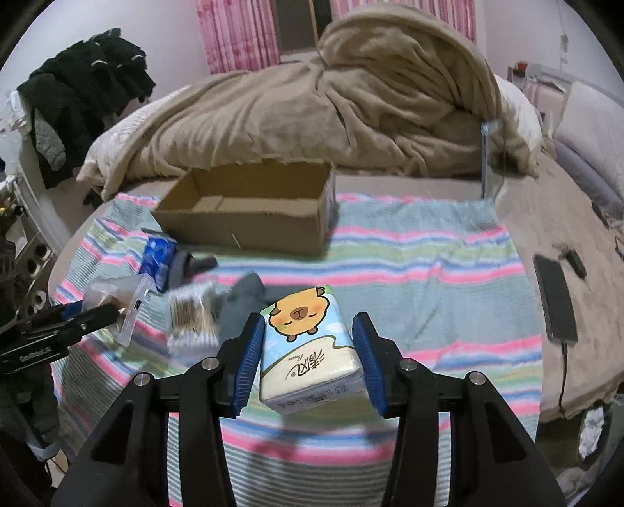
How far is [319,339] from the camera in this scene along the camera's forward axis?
0.101m

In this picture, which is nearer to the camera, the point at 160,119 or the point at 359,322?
the point at 359,322

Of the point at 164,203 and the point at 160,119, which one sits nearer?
the point at 164,203

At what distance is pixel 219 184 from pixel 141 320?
0.831 ft

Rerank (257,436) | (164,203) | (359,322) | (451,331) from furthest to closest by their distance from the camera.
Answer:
(164,203) > (451,331) > (257,436) > (359,322)

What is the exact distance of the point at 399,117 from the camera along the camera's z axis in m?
0.407

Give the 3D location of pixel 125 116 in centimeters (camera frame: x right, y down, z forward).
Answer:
(-138.0, -105.4, 118.9)

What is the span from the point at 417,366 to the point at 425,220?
302mm

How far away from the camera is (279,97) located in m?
0.453

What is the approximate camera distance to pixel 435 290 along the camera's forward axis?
0.728 feet

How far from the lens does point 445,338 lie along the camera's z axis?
19.3cm

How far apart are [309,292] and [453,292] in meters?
0.190

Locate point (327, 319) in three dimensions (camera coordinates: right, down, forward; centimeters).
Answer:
(0.9, 3.0, 11.0)

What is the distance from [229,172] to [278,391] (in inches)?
13.99

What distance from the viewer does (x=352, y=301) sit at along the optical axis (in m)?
0.235

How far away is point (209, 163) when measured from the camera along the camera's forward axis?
547 millimetres

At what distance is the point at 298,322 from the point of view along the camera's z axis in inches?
4.56

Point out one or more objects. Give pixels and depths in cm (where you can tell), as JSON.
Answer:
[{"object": "open cardboard box", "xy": [242, 226], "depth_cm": 27.3}, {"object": "cable", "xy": [564, 368]}, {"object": "cartoon capybara", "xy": [300, 314], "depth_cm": 12.1}, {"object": "heaped beige blanket", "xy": [351, 109], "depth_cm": 41.3}, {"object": "striped cloth", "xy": [410, 273], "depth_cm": 24.6}]
